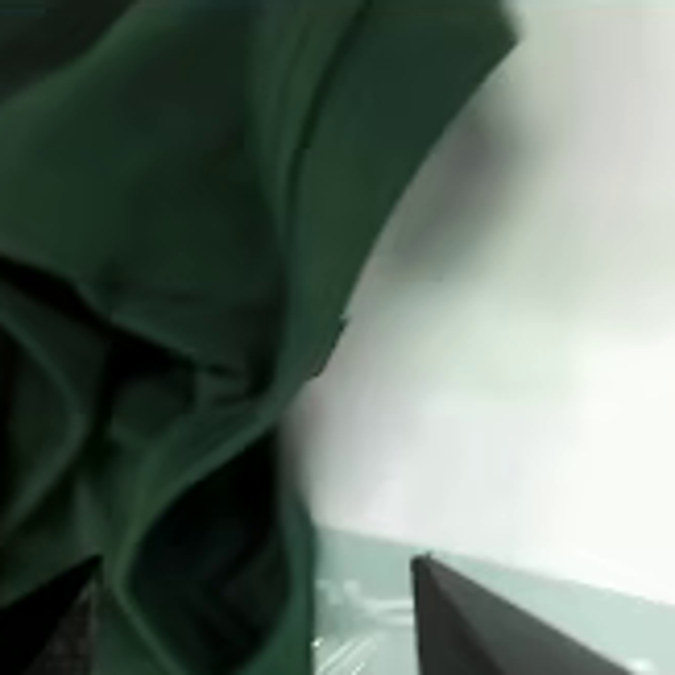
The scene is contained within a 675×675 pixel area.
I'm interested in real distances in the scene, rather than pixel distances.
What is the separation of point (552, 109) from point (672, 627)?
0.105m

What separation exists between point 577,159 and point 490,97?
2.0 cm

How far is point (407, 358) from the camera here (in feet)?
0.694

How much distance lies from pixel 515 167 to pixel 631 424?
0.178 feet

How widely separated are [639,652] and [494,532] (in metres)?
0.038

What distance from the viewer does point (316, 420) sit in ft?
0.758

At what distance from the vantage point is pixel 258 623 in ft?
0.818

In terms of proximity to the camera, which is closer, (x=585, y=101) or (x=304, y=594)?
(x=585, y=101)

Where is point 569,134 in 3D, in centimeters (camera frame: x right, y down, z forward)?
(4.2, -3.7, 18.0)

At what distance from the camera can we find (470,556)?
0.715ft

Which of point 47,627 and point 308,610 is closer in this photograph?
point 47,627

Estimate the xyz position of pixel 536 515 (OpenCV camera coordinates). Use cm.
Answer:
(4.2, 3.8, 20.5)

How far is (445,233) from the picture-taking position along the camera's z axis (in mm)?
198

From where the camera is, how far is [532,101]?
0.595 ft

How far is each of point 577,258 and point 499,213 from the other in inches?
0.69

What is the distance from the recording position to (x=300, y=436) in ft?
0.770

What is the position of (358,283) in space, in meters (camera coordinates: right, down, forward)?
(0.004, -0.011, 0.206)

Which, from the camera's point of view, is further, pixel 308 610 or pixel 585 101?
pixel 308 610

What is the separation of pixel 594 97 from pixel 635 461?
69 millimetres

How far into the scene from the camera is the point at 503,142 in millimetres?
186

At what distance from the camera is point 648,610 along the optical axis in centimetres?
19.8
